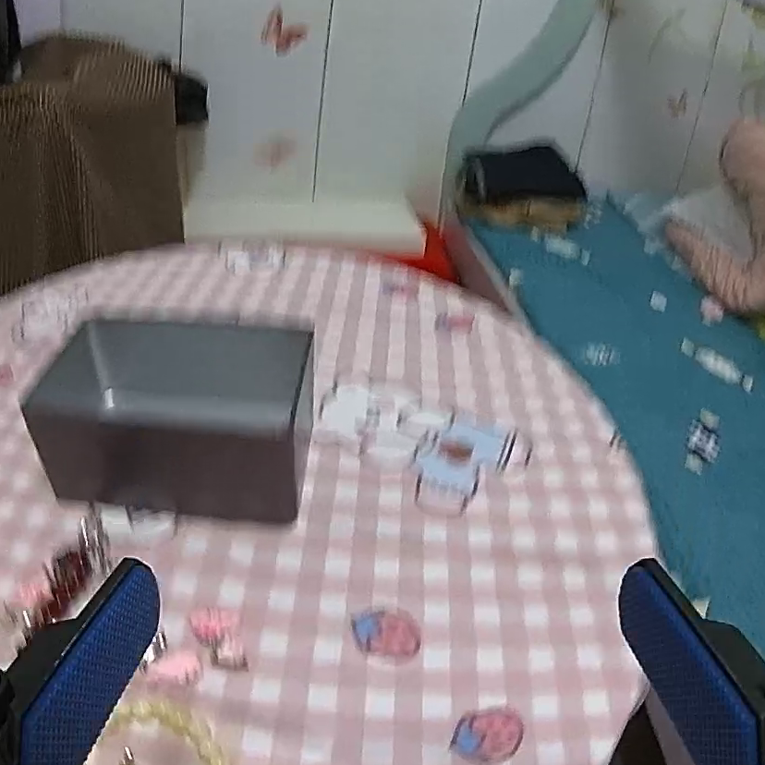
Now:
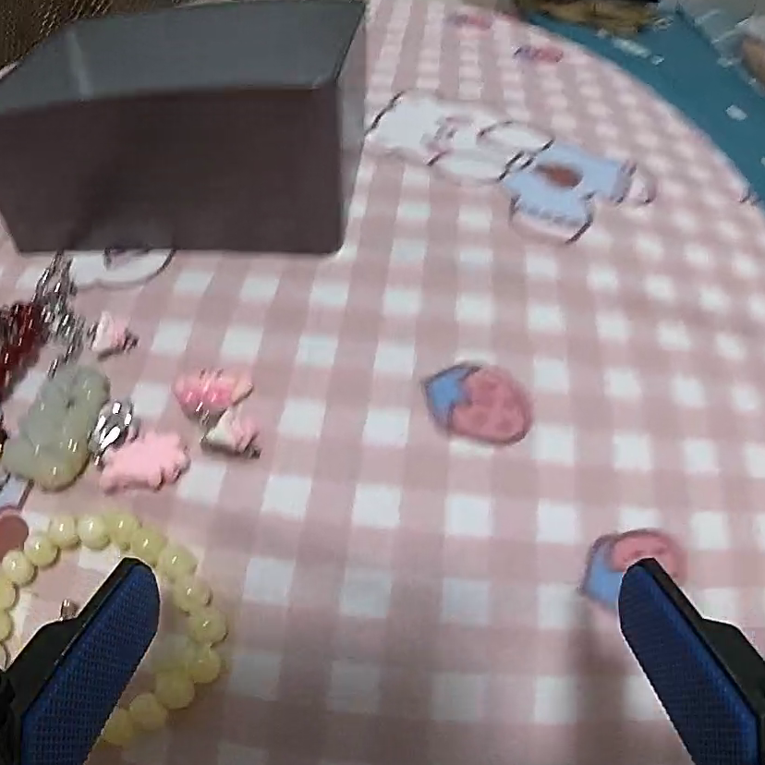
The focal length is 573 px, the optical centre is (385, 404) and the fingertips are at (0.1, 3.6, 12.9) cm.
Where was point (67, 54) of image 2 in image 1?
[91, 355]
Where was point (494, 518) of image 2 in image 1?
[395, 705]
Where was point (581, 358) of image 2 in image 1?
[459, 598]
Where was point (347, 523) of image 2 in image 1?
[304, 708]
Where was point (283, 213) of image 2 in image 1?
[256, 503]
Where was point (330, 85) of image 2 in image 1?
[289, 423]
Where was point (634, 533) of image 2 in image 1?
[489, 711]
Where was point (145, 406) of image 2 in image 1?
[171, 633]
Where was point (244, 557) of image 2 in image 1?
[241, 728]
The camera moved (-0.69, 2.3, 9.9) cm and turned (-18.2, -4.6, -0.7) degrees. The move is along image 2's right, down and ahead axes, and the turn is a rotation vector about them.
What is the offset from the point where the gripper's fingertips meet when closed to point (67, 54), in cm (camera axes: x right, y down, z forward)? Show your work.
In image 1: (91, 355)
Lens distortion: too large to triangulate
Estimated depth ≈ 16.7 cm
Right of the camera ≈ -12.5 cm
Down from the camera ≈ -13.7 cm
From the fingertips = (right, down, depth) − fingertips = (-12.5, -13.7, 16.7) − (0.1, 3.6, 12.9) = (-12.6, -17.3, 3.8) cm
Between the fingers? no
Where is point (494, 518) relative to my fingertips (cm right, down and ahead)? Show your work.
In image 1: (395, 705)
Lens distortion: noticeable, but triangulation still works here
With the camera's turn undone = (395, 705) rotated by (18.2, 4.6, 0.7) degrees = (436, 501)
Shift in x = 436 − 494 = -58 px
Pixels from centre = 436 − 385 = 51 px
Depth = (focal length × move right − pixels from centre × move ahead) / shift = (573 × (-0.69) − 51 × 9.9) / (-58) = (-395.37 − 504.9) / (-58) = -900.27 / (-58) = 15.5 cm
Right of the camera = (x − centre x) × depth / focal length = (494 − 385) × 15.5 / 573 = 2.9 cm
Down from the camera = (y − centre y) × depth / focal length = (518 − 404) × 15.5 / 573 = 3.1 cm
From the fingertips = (right, down, depth) − fingertips = (2.9, 3.1, 15.5) − (0.1, 3.6, 12.9) = (2.8, -0.5, 2.6) cm
Between the fingers? no
